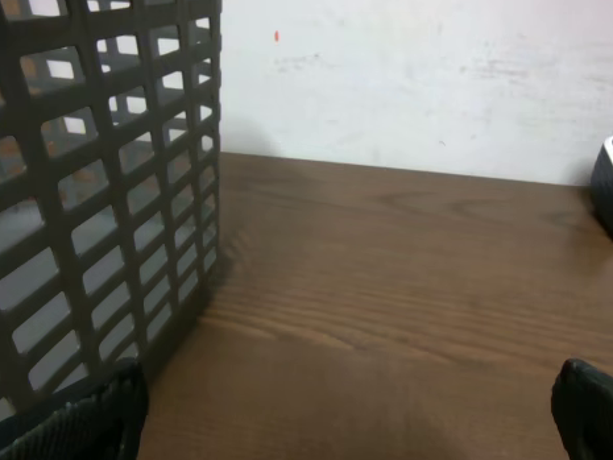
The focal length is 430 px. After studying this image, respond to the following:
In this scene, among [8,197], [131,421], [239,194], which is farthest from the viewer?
[239,194]

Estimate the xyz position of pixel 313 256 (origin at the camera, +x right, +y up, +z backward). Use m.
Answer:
(0.008, -0.026, -0.429)

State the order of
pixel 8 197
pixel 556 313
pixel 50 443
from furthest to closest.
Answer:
pixel 556 313 → pixel 8 197 → pixel 50 443

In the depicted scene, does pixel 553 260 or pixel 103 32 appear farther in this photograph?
pixel 553 260

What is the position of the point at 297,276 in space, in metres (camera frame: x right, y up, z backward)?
(-0.007, -0.043, -0.402)

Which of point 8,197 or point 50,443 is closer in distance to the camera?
point 50,443

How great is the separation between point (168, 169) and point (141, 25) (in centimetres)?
7.8

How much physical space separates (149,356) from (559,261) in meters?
0.382

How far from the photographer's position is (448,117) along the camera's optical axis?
0.564 meters

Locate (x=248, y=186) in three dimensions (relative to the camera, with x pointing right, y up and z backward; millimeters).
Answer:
(-74, 57, -570)

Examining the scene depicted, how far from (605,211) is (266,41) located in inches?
18.53

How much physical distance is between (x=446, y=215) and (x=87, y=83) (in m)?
0.412

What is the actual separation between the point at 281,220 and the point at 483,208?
24.6 cm

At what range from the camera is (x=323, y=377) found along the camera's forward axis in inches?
11.79

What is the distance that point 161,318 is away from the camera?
0.944 ft

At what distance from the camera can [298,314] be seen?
0.357 meters

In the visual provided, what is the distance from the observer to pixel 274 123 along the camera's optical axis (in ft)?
2.069

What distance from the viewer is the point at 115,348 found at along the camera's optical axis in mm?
237

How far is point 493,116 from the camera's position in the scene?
548 mm

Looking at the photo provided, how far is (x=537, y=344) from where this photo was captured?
1.046 ft

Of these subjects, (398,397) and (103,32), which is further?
(398,397)

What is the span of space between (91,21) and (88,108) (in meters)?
0.032

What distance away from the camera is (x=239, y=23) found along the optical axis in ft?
1.873
